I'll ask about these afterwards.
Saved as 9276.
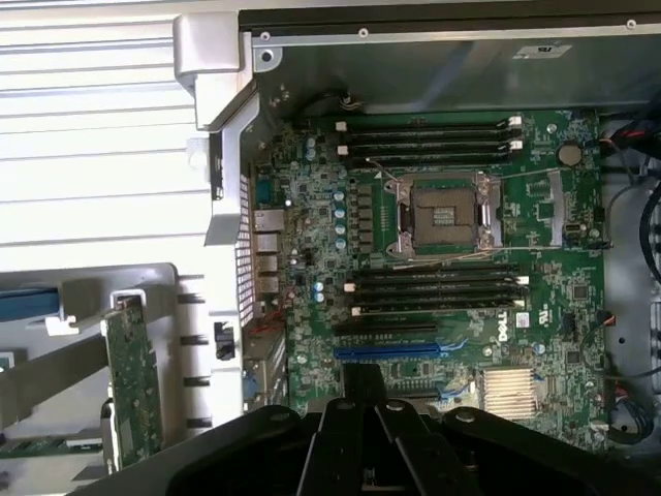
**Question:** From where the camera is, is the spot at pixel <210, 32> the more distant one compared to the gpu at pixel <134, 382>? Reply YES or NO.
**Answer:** NO.

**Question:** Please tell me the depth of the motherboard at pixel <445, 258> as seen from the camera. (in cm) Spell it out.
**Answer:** Thirty-five centimetres.

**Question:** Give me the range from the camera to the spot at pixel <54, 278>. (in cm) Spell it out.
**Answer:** Thirty-seven centimetres.

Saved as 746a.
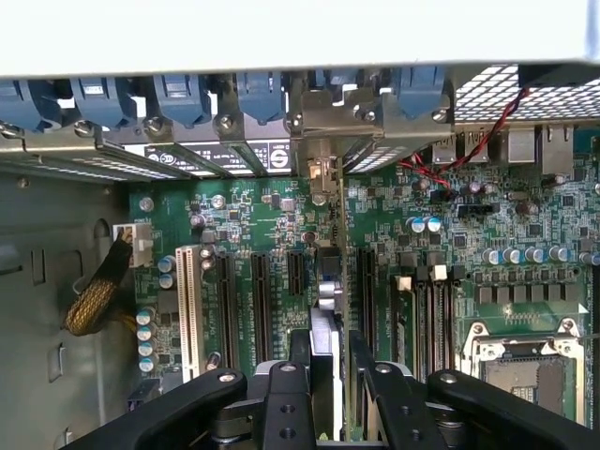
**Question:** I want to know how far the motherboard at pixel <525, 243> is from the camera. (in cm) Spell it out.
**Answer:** Twenty-two centimetres.

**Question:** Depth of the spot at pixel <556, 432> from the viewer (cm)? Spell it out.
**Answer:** Seven centimetres.

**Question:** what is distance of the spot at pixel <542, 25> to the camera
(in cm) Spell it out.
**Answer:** Six centimetres.

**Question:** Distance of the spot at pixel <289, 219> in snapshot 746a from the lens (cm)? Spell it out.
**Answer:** Twenty-two centimetres.

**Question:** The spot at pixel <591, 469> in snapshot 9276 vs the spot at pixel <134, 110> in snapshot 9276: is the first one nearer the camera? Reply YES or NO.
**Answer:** YES.

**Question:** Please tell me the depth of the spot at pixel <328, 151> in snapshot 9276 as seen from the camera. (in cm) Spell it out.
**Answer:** Thirty-five centimetres.

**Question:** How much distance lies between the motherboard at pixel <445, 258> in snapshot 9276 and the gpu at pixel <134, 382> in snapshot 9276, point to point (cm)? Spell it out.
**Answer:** Twenty-eight centimetres.

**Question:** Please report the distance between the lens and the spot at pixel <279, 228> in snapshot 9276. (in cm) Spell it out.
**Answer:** Thirty-three centimetres.

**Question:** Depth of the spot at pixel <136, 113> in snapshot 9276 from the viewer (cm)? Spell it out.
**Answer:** Thirty-seven centimetres.

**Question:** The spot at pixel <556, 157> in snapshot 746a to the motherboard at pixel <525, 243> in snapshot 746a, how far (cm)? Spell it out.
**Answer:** Six centimetres.

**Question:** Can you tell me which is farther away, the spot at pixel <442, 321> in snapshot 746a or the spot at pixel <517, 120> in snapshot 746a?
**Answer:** The spot at pixel <442, 321> in snapshot 746a.

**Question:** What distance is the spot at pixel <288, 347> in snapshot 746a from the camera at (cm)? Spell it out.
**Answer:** Twenty-two centimetres.

